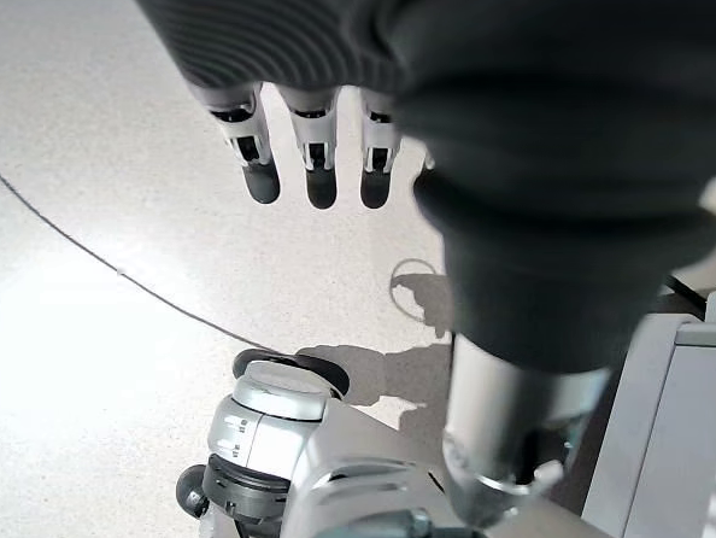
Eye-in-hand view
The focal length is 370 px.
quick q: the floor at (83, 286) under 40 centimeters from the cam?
no

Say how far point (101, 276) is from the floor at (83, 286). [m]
approx. 0.029 meters

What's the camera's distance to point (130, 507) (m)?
approx. 0.525 meters

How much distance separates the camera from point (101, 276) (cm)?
approx. 57.1 centimeters

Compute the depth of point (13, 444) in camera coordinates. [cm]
approx. 50.9 centimeters

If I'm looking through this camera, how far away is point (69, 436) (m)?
approx. 0.526 meters

